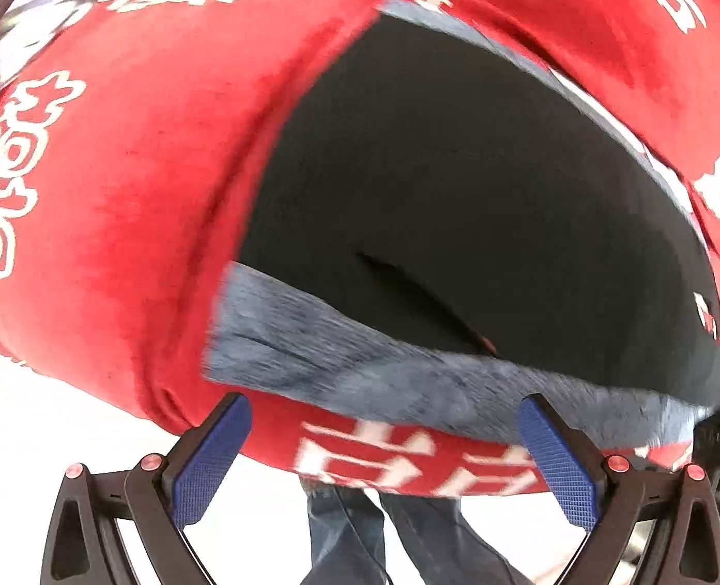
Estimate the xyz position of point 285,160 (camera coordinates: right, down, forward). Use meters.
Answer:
(-0.039, -0.068, 0.152)

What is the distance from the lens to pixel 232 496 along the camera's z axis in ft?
2.012

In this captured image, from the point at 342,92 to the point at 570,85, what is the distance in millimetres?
329

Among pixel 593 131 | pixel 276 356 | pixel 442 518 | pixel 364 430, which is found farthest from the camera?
pixel 442 518

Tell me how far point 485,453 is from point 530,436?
0.112m

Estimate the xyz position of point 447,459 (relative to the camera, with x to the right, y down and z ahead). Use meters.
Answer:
(0.056, 0.108, 0.182)

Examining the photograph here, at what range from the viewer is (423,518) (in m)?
0.383

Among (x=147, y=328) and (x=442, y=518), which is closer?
(x=147, y=328)

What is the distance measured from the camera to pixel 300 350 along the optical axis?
0.134m

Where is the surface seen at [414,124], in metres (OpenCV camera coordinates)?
(0.030, -0.097, 0.164)

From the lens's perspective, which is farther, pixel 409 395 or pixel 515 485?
pixel 515 485

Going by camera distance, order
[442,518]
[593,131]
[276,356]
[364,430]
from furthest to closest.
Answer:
[442,518] > [593,131] > [364,430] > [276,356]

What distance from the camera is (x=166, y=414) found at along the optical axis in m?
0.181

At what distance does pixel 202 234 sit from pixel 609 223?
0.954ft

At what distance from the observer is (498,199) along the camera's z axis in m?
0.165

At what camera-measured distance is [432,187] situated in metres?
0.156

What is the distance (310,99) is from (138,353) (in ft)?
0.592

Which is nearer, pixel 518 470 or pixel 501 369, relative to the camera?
pixel 501 369

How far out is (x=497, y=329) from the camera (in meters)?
0.153

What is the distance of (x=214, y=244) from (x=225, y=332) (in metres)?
0.064

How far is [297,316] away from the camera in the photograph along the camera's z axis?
0.444 ft

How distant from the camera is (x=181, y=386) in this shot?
0.166 metres

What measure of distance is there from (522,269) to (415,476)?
0.151 m
